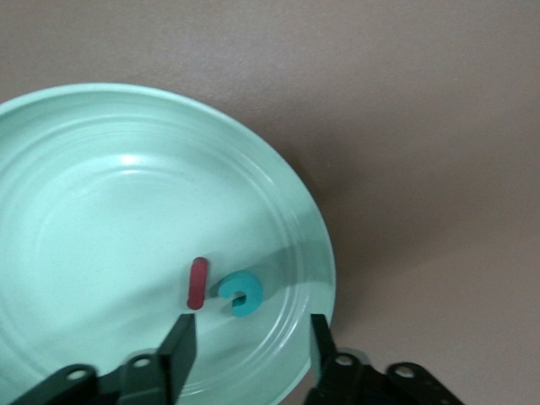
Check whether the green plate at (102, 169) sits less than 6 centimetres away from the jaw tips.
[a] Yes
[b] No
b

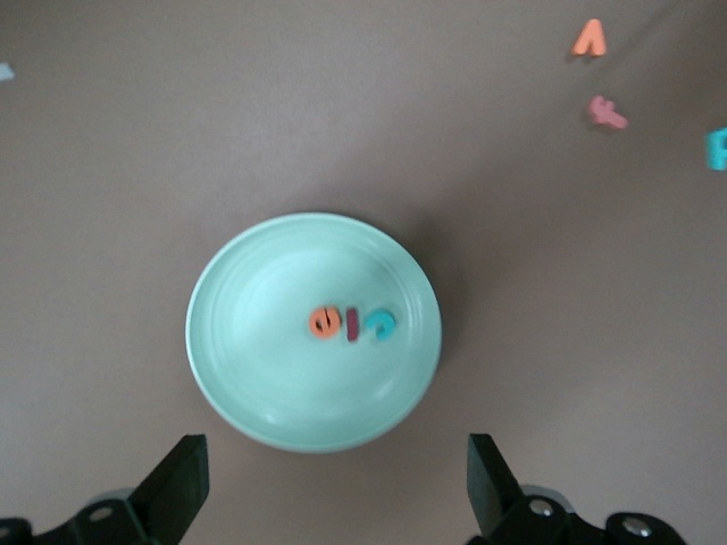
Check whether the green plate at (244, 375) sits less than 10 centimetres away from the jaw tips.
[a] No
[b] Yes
a

